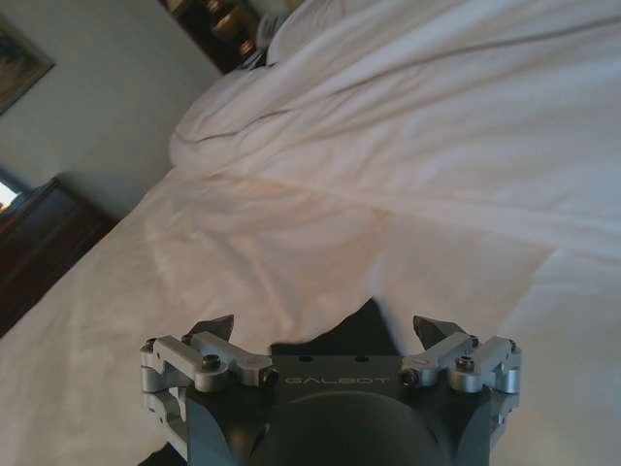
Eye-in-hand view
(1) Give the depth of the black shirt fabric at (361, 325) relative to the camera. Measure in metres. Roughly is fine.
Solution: Looks like 0.37 m.
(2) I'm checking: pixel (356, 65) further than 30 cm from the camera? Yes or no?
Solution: Yes
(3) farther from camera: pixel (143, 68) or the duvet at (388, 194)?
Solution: I think pixel (143, 68).
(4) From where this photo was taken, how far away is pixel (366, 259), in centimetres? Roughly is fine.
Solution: 43 cm.
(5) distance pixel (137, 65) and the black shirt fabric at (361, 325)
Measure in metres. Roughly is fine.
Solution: Approximately 3.40 m.
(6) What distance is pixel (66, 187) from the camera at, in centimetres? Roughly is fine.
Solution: Roughly 262 cm from the viewpoint.
